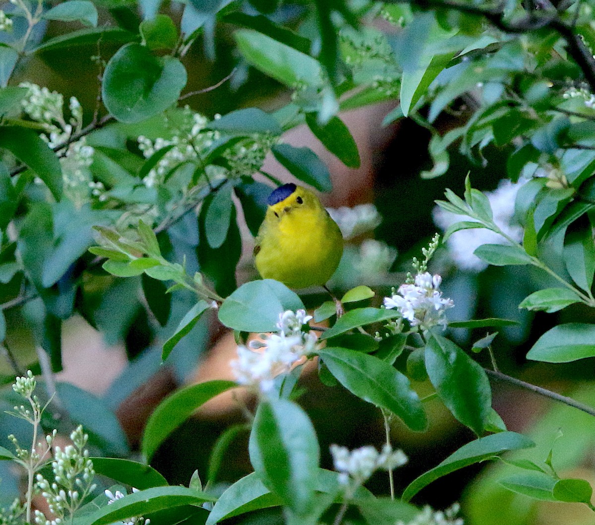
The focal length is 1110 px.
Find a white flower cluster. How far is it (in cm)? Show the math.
Location: (60, 136)
Edge pixels: (29, 82), (100, 200)
Size in pixels = sqrt((100 - 29)^2 + (200 - 82)^2) = 138 px
Real size ≈ 8.8 cm
Distance = focal length * real size / size in pixels = 1110 * 8.8 / 138 = 70.8 cm
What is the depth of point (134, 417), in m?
1.011
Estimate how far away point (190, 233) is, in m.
0.676
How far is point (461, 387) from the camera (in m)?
0.462
